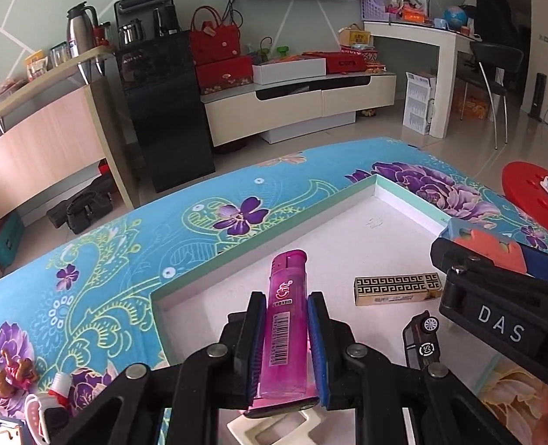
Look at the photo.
nearest pick (the spot at 321,110, the spot at 488,233) ... spot at 488,233
the spot at 389,61 camera depth (meters) ... 1.75
farther of the spot at 191,119 and the spot at 422,120 ... spot at 422,120
